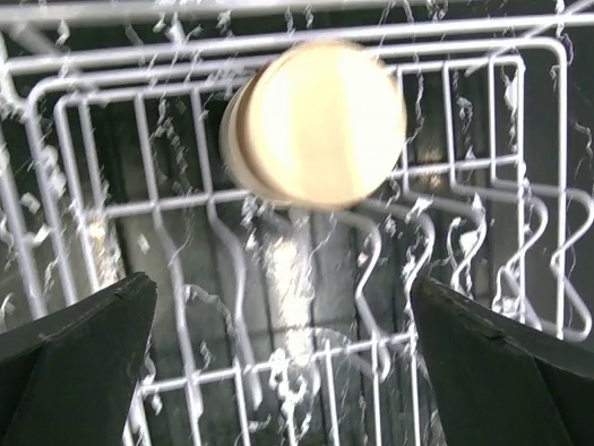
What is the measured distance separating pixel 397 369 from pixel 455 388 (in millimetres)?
220

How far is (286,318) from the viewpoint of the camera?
0.30 metres

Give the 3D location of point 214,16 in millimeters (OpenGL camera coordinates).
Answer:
(-49, 122, -259)

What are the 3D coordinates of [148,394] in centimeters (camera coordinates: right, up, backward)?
(-9.9, -11.4, -29.0)

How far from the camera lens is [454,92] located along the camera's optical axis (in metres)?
0.29

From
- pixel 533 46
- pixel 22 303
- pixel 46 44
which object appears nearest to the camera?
pixel 46 44

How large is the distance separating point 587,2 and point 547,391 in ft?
1.07

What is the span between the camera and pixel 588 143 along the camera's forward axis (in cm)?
31.8

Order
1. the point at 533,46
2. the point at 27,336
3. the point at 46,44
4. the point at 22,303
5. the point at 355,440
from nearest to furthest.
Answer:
the point at 27,336, the point at 46,44, the point at 22,303, the point at 533,46, the point at 355,440

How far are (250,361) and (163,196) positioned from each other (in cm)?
12.5

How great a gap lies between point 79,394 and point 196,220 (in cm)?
18.9

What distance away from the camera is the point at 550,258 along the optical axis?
0.33 m

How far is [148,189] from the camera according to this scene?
0.27 meters

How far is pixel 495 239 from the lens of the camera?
317 millimetres

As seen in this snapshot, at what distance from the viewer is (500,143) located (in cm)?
30.5

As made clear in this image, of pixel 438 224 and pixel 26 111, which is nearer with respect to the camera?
pixel 26 111

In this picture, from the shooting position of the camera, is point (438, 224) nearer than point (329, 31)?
No

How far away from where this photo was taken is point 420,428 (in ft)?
1.09

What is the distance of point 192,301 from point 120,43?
0.16 metres

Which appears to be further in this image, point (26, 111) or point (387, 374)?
point (387, 374)

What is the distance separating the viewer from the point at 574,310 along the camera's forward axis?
0.34m

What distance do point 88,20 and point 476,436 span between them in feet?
0.89

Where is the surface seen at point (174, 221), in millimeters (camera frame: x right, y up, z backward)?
(-76, 1, -275)
